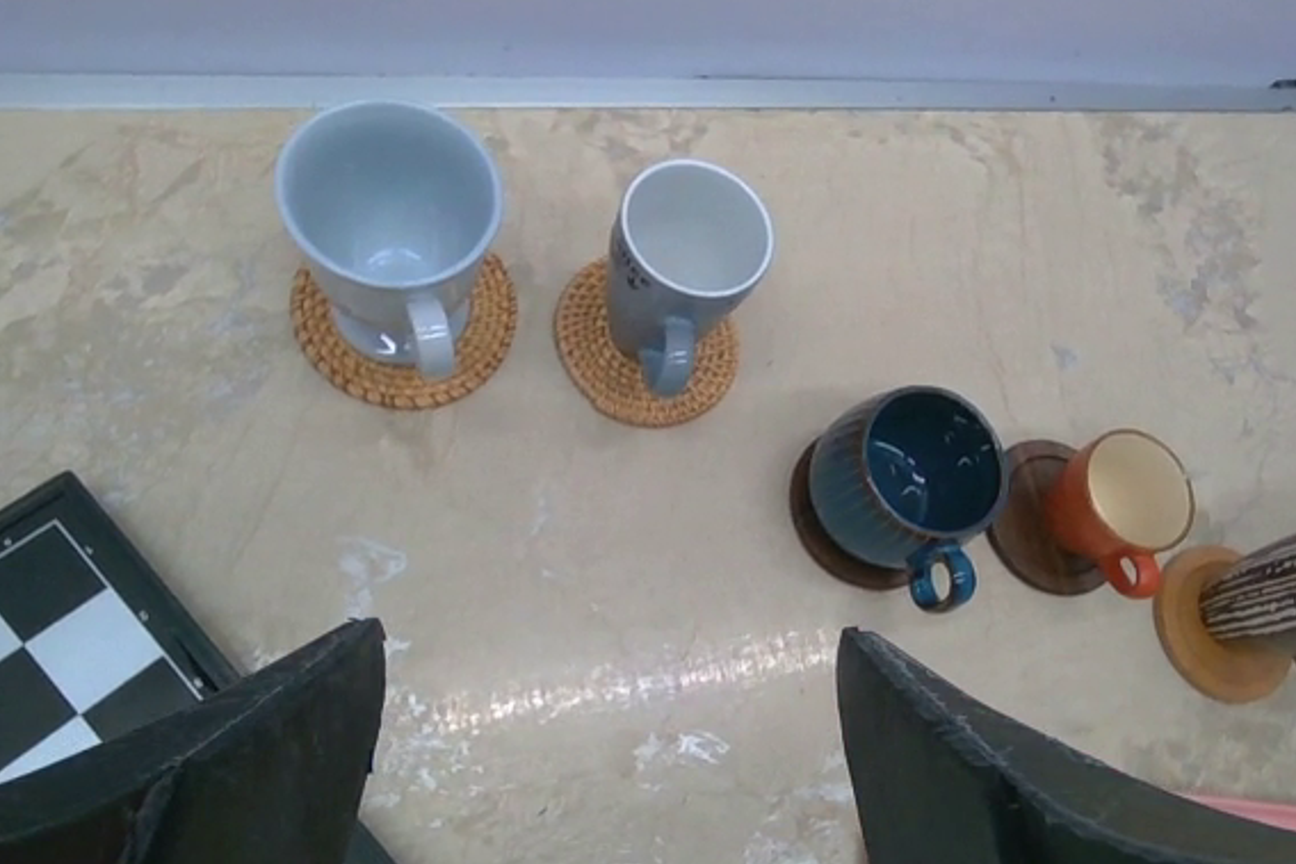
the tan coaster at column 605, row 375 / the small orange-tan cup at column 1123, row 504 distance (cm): 27
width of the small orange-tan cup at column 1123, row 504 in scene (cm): 6
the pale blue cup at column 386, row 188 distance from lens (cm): 38
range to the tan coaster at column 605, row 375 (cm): 45
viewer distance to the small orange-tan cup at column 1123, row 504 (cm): 44
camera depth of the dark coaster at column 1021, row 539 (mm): 483
